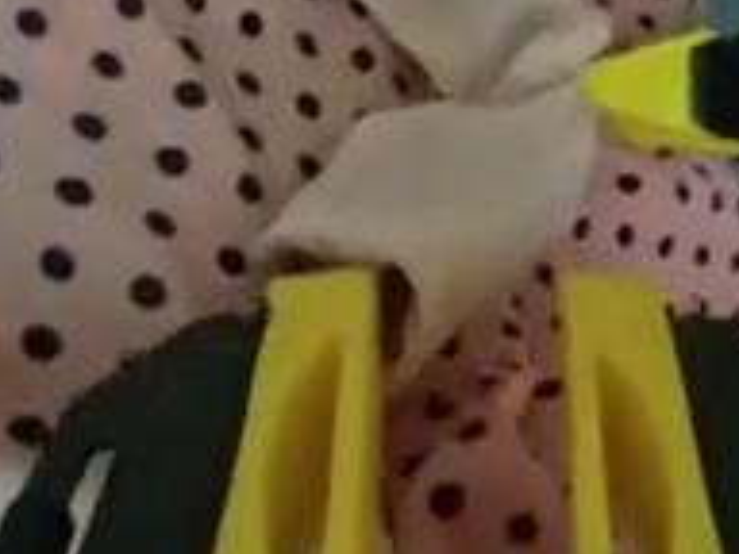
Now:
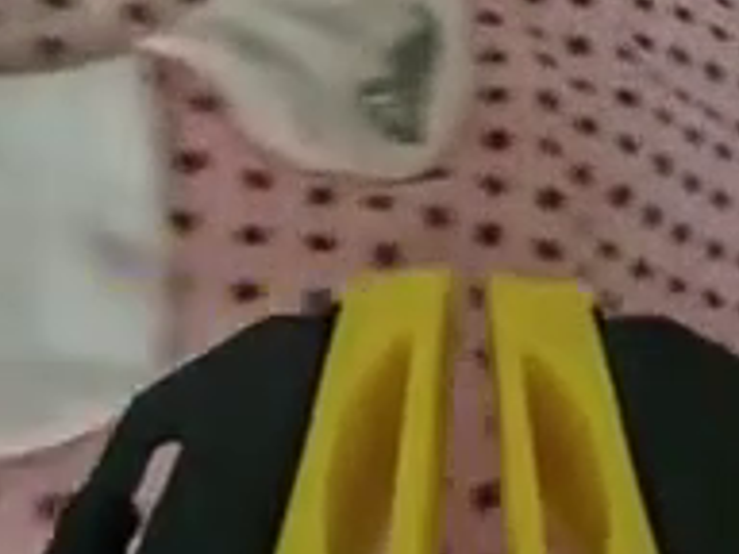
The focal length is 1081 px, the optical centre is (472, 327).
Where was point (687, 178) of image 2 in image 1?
out of view
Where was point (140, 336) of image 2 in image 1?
out of view
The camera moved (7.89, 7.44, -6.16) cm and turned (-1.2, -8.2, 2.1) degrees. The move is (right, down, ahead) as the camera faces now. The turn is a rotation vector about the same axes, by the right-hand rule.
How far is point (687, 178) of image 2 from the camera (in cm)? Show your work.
Same point in image 1: out of view, so can't triangulate
Depth by eye ≈ 43.7 cm
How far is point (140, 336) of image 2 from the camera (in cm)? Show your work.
Same point in image 1: out of view, so can't triangulate
Depth by eye ≈ 28.0 cm
